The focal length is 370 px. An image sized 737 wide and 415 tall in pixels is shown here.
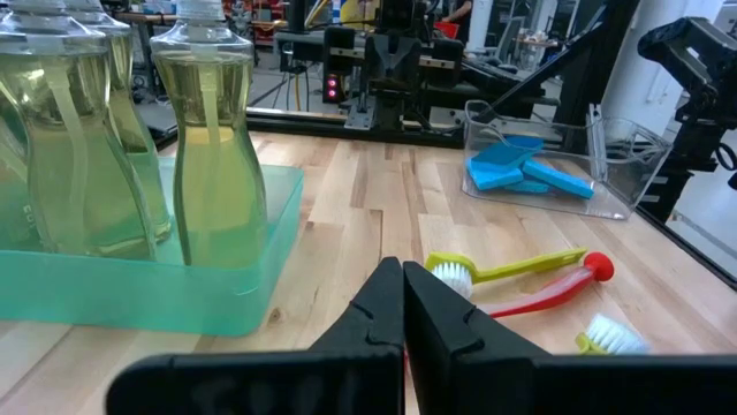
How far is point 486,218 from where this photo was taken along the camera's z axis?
19.96 inches

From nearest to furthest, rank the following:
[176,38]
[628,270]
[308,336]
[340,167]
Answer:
[176,38] → [308,336] → [628,270] → [340,167]

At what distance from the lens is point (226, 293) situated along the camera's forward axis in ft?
0.899

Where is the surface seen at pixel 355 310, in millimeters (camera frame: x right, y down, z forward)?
(-3, 19, 73)

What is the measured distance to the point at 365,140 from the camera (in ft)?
2.375

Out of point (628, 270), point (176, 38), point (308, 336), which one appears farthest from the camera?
point (628, 270)

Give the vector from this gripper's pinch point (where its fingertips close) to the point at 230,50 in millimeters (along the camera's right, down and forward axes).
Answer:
(-103, -125, 135)

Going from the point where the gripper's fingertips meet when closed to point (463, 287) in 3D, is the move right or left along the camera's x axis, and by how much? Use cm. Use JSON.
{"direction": "right", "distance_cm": 6.8}

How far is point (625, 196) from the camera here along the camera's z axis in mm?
521

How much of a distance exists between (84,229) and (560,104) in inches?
30.08

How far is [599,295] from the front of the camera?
0.380m

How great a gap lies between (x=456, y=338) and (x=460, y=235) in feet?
1.356

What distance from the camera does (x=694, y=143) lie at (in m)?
0.662

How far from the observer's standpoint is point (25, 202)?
29.3cm

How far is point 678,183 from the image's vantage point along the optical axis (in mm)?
697

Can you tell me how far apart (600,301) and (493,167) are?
0.788 feet

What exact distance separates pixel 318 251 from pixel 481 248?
19.4 centimetres

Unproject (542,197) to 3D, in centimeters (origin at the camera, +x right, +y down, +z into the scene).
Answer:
(25.0, -2.0, 54.2)

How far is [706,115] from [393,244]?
61.4cm

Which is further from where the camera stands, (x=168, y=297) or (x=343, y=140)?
(x=343, y=140)

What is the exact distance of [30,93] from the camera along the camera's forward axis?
236 millimetres

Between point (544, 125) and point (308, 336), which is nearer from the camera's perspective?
point (308, 336)

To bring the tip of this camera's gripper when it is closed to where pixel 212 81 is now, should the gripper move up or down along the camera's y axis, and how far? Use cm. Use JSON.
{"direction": "up", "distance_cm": 10.5}

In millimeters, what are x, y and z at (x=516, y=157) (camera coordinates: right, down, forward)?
(206, -77, 531)

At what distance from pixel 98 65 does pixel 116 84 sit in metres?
0.047

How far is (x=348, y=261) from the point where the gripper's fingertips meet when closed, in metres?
0.300

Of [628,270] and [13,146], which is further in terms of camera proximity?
[628,270]
